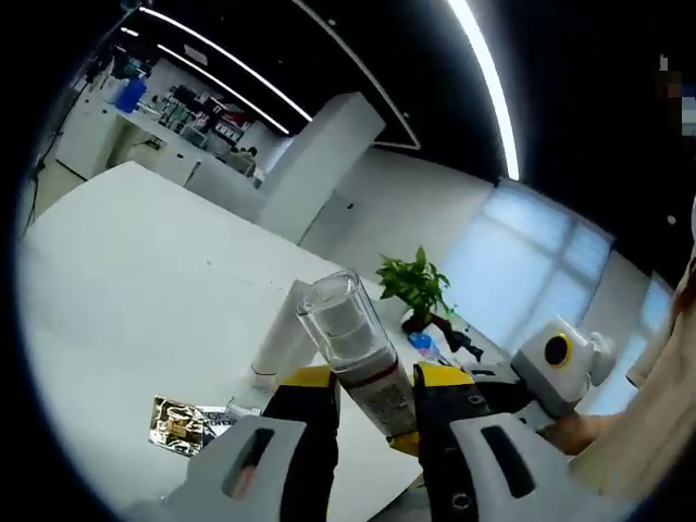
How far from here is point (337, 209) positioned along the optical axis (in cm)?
354.3

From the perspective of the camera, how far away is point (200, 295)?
35.2 cm

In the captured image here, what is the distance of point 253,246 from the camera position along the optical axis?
0.783 m

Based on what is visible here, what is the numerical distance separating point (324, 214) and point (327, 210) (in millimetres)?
90

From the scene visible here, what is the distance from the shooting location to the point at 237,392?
0.242 meters

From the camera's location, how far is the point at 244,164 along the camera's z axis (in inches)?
125.32

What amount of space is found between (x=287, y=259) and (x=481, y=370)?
0.884m

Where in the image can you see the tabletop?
(132, 283)

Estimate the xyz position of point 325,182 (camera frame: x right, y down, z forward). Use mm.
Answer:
(-572, -1094, 2791)

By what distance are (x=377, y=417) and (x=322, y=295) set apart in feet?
0.219

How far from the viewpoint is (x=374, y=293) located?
1.451 meters

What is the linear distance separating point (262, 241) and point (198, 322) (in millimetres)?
647

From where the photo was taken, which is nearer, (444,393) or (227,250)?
(444,393)

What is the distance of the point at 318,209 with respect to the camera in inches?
116.95

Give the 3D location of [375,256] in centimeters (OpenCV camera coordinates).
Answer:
(7.3, -13.8, 292.1)

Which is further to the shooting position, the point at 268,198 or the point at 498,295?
the point at 268,198

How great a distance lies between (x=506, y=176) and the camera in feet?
7.387

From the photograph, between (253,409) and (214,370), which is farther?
(214,370)
